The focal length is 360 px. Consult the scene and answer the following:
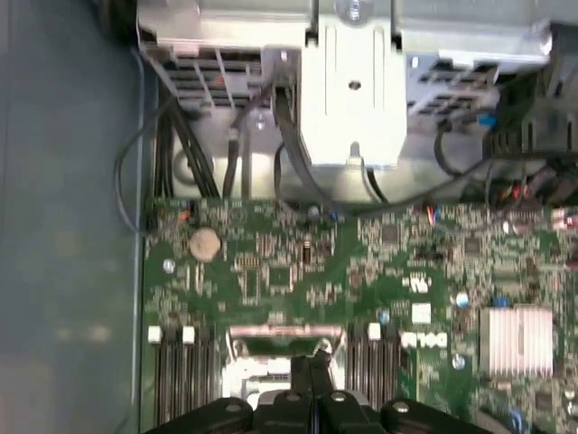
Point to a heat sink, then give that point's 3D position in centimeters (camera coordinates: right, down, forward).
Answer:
(517, 339), at (15.3, 7.8, 23.6)

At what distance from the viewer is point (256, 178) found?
0.254 m

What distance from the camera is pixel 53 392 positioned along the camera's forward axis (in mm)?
138

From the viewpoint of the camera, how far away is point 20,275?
0.117m

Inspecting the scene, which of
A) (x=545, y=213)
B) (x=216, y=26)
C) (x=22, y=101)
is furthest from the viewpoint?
(x=545, y=213)

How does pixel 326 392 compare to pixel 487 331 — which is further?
pixel 487 331

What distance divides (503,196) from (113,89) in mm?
253

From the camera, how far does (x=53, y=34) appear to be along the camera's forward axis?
13.5 centimetres

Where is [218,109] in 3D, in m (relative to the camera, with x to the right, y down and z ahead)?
(-0.048, -0.078, 0.248)

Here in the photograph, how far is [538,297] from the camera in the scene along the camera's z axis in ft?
0.810

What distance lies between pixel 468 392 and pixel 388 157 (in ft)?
0.607

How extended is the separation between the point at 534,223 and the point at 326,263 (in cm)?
15.0

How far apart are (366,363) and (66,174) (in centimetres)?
20.3

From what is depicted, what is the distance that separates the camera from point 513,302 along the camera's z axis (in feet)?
0.806

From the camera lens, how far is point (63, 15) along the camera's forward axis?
0.464 ft

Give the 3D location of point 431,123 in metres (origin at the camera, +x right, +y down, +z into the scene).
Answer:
(0.106, -0.073, 0.263)

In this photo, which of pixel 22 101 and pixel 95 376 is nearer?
pixel 22 101

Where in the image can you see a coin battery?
(205,241)

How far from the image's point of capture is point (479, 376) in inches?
9.58
